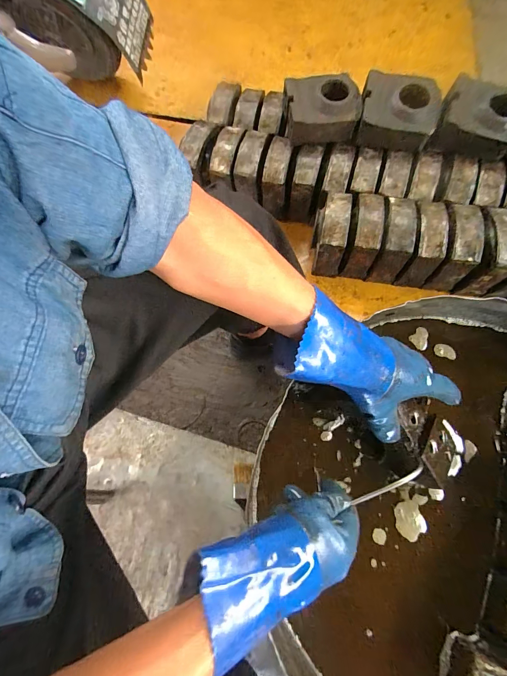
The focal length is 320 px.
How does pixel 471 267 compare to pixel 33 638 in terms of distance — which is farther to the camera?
pixel 471 267

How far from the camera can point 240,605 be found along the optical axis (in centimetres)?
25.6

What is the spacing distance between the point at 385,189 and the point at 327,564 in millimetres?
830

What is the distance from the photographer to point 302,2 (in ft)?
4.00

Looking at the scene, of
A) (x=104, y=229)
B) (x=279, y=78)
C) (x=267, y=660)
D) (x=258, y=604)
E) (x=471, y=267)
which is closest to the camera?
(x=104, y=229)

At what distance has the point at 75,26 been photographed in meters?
0.94

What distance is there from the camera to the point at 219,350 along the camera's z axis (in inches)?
34.25

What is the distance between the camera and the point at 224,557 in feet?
0.84

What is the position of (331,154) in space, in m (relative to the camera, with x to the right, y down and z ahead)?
(0.203, -0.479, 0.830)

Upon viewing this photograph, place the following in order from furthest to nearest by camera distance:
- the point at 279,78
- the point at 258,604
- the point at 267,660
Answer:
the point at 279,78 → the point at 267,660 → the point at 258,604

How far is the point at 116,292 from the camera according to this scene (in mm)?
358

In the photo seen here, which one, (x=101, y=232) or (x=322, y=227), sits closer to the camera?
(x=101, y=232)

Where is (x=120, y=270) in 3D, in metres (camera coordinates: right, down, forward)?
(-0.113, -0.058, 0.271)

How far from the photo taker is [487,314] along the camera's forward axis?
488 millimetres

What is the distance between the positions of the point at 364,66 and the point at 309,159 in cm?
65.8

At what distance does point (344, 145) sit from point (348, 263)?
11.84 inches

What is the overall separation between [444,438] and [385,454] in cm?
8.2

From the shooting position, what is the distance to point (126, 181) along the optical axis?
22.7 cm

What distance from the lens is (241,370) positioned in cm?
84.7

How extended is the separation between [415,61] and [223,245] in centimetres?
144.1

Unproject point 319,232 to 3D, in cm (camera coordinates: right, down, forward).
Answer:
(16.3, -25.8, 78.1)

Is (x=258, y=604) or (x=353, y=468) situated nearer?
(x=258, y=604)

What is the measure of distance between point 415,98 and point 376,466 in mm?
853
